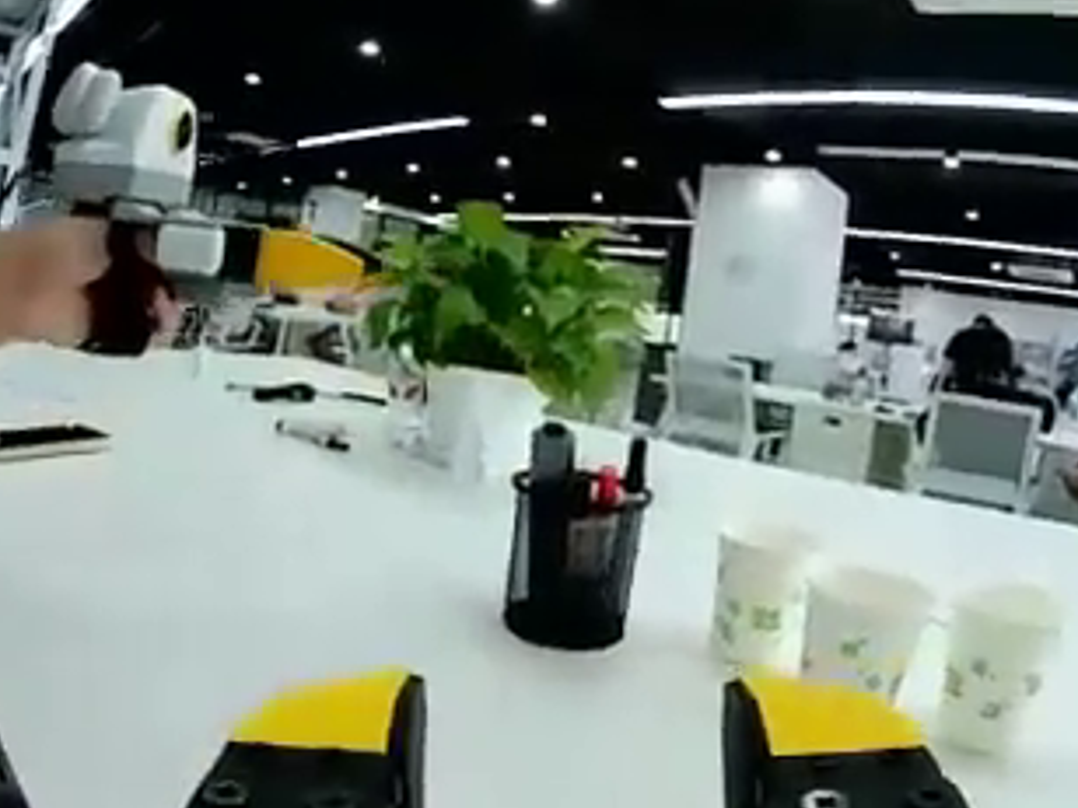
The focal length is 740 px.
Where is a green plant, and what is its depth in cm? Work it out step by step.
Location: (488, 299)
Edges: (491, 369), (529, 235)
Span in pixels = √((529 − 491)² + (369 − 235)²) = 139 px
True span ≈ 16.8 cm
Depth = focal length × true span ÷ span in pixels = 740 × 16.8 ÷ 139 = 89.4 cm
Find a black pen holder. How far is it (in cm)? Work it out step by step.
Location: (575, 554)
Edges: (511, 558), (633, 565)
Span in pixels = √((633 − 511)² + (565 − 558)²) = 122 px
True span ≈ 7.6 cm
Depth = focal length × true span ÷ span in pixels = 740 × 7.6 ÷ 122 = 46.1 cm
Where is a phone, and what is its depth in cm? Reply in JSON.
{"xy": [54, 438], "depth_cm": 64.5}
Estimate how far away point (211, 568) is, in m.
0.46
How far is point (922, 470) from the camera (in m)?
2.56
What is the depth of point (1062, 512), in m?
2.30
